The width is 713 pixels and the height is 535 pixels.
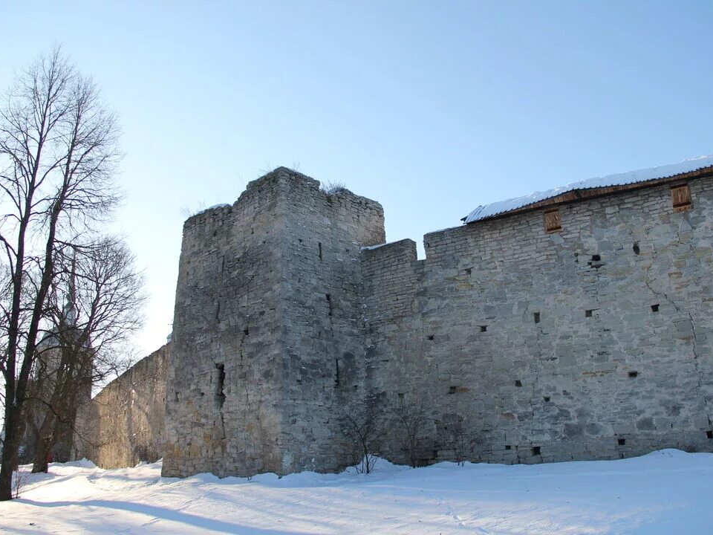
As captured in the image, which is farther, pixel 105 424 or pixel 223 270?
pixel 105 424

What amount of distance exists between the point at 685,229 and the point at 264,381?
7.40 m

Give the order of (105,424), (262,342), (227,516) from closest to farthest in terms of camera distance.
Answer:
(227,516)
(262,342)
(105,424)

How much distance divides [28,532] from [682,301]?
30.9ft

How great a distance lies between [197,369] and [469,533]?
764 centimetres

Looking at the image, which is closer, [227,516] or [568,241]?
[227,516]

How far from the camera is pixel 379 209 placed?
1332cm

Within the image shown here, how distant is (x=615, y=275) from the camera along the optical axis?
974 centimetres

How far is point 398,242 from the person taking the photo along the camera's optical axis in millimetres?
11966

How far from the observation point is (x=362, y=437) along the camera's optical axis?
10.8 m

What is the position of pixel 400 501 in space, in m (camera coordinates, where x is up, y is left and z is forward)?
(-2.83, -0.53, 7.20)

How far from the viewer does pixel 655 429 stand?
879 cm

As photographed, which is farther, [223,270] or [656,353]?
[223,270]

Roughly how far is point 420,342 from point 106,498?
596 centimetres

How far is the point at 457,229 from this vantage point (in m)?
11.4

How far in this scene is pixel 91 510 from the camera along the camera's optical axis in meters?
8.41

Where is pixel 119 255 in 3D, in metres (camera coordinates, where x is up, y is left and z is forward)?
(0.37, 7.52, 19.18)

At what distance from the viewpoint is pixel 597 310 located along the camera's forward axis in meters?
9.71

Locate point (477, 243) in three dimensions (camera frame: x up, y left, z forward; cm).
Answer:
(45, -227, 1108)

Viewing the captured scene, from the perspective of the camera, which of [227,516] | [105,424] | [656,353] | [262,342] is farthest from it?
[105,424]

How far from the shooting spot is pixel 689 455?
8.22 m

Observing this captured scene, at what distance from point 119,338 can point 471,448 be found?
13.3 metres

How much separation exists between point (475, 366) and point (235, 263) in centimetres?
507
